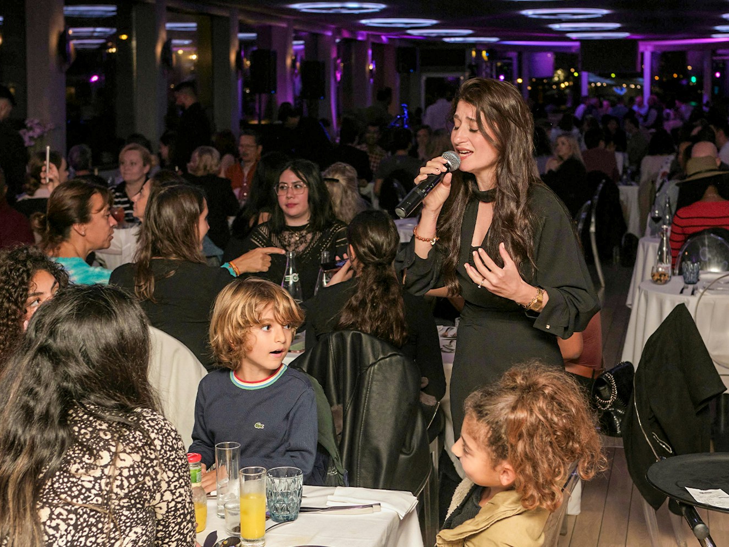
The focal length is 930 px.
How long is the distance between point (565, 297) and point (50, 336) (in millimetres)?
1363

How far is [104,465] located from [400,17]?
52.7 ft

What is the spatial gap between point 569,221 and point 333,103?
17264 millimetres

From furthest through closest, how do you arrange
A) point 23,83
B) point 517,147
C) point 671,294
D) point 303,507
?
1. point 23,83
2. point 671,294
3. point 517,147
4. point 303,507

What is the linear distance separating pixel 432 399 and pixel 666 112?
68.7 feet

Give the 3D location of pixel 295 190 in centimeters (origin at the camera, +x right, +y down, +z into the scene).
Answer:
(-33, -39, 440)

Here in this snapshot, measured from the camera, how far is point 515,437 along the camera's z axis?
201 centimetres

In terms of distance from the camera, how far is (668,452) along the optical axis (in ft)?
10.3

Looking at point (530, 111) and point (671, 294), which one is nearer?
point (530, 111)

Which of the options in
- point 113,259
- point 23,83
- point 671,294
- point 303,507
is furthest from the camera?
point 23,83

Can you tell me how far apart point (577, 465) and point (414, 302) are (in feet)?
4.34

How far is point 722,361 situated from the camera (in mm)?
4402

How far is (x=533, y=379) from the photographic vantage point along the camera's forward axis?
204cm

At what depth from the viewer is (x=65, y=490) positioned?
4.65ft

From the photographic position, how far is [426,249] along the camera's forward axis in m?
2.57

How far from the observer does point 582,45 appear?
21867 mm

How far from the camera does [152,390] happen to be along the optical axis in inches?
64.4

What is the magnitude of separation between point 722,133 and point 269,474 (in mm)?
9132

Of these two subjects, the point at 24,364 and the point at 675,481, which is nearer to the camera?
the point at 24,364

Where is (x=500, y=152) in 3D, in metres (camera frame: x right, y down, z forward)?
(0.35, -0.32, 2.43)

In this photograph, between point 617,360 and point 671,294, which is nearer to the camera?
point 671,294

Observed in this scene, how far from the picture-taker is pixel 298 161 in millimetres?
4549

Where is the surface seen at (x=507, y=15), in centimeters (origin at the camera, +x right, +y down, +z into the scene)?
(252, -454, 1629)
